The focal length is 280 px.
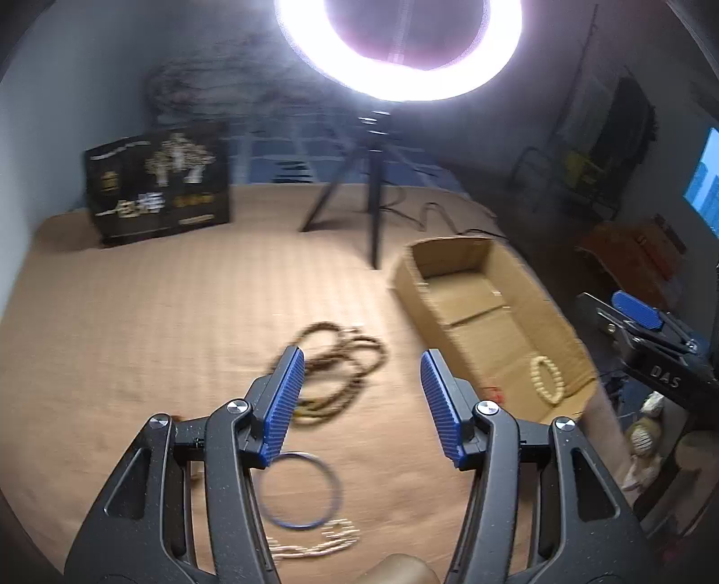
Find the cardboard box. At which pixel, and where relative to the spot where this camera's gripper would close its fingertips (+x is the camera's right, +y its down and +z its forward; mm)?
[562,333], offset (253, 28, 143)

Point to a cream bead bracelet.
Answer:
(546, 380)

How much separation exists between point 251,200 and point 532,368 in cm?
47.8

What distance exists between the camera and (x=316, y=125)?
0.789 m

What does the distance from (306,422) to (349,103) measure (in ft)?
3.561

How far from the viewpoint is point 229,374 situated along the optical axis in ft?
0.739

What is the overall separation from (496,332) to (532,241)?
3.828ft

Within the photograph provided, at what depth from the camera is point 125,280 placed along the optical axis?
0.258 metres

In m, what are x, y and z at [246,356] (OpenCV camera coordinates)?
(-0.109, 0.070, 0.242)

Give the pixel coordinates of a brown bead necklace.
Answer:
(342, 364)

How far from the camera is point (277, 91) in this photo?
77.1 cm

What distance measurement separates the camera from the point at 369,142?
296mm

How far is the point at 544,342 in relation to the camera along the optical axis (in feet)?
0.970

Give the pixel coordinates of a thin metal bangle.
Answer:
(300, 491)

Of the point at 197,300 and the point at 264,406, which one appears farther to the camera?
the point at 197,300

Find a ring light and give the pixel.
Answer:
(400, 50)

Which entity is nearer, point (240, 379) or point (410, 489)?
point (410, 489)

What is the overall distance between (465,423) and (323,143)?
2.491 feet

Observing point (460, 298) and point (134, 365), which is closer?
point (134, 365)

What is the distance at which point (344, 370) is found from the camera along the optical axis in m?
0.255

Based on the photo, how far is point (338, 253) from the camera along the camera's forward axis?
36.8cm

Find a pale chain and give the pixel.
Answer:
[326, 550]

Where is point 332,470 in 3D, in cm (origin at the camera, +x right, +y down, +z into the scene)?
(-2.3, 15.2, 18.7)
